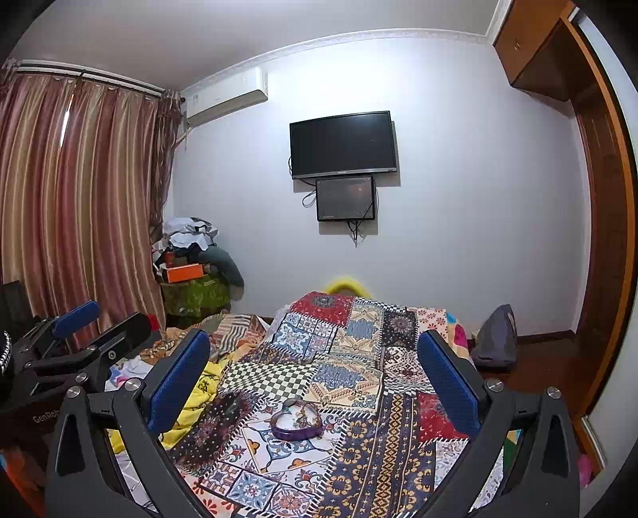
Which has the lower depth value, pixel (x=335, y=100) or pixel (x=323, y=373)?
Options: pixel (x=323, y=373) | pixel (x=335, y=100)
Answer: pixel (x=323, y=373)
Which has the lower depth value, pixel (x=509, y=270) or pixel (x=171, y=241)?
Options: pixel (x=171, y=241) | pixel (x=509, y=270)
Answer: pixel (x=509, y=270)
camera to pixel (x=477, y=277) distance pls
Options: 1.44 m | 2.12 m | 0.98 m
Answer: 1.44 m
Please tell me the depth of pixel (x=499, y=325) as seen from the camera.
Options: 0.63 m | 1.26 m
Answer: 1.26 m
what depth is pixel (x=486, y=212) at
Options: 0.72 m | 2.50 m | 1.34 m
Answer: 1.34 m
